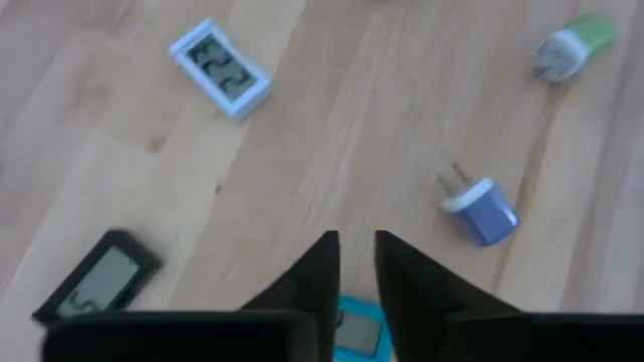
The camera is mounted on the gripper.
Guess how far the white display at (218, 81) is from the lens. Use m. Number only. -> 0.208
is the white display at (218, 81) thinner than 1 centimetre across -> No.
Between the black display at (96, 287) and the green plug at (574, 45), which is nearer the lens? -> black display
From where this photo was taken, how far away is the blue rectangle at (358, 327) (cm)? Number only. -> 18.9
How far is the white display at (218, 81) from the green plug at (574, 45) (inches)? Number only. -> 9.1
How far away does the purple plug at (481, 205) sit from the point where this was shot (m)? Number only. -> 0.190
